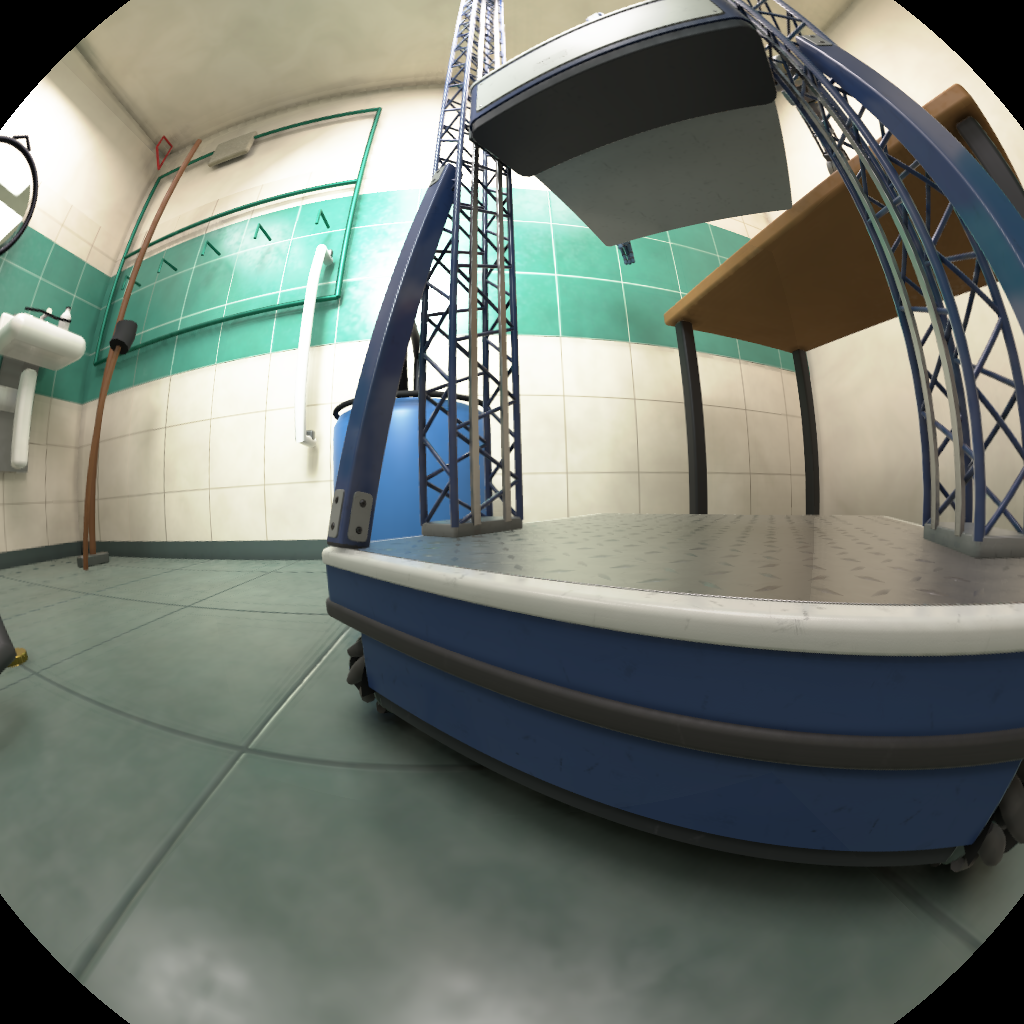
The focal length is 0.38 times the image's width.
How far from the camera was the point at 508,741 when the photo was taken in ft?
0.658

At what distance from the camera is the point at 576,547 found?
30.5cm

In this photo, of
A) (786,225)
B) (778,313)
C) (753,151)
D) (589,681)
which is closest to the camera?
(589,681)

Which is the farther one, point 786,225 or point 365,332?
point 365,332

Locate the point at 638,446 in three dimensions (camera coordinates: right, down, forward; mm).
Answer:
(507, -262, 1472)

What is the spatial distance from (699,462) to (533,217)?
1.295 meters

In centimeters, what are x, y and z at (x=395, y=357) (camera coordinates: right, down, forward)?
(-11.5, -15.3, 34.8)

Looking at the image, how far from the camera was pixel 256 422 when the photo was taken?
4.246ft

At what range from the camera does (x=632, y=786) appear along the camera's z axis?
0.151 metres

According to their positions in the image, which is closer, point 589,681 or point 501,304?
point 589,681

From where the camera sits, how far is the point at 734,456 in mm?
1529

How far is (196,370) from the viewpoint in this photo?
124.0cm

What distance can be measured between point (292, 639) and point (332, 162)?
220.8cm

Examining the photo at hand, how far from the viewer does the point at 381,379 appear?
337mm

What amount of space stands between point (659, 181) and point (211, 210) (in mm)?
2286

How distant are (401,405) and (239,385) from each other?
1.032m

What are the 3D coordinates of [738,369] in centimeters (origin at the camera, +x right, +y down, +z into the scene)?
(107.1, -67.4, 151.9)

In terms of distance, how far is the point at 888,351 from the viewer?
1027 millimetres

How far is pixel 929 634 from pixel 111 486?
2.455 meters

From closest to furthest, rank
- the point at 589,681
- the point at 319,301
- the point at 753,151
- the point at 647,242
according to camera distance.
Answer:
the point at 589,681
the point at 753,151
the point at 319,301
the point at 647,242

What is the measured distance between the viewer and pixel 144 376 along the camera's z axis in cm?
119.0

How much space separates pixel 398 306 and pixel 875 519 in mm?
695
